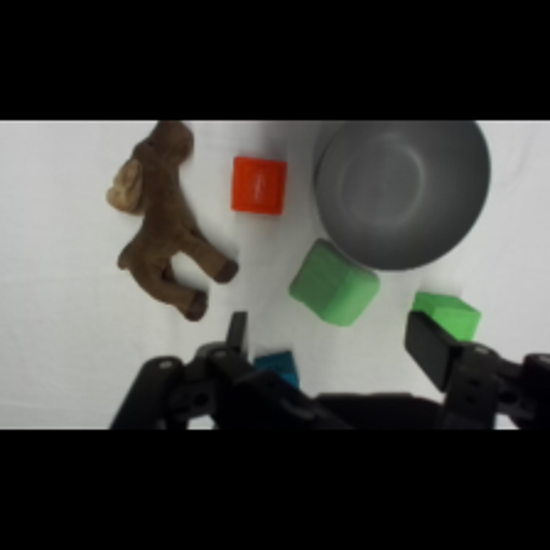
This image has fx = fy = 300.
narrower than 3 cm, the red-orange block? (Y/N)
N
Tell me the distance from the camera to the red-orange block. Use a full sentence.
Relative to the camera, the red-orange block sits at a depth of 31.3 cm.
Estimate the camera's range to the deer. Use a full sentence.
Seen from the camera, the deer lies at a depth of 32.1 cm.
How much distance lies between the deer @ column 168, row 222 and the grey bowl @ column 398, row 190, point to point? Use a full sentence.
The direct distance between the deer and the grey bowl works out to 27.1 cm.
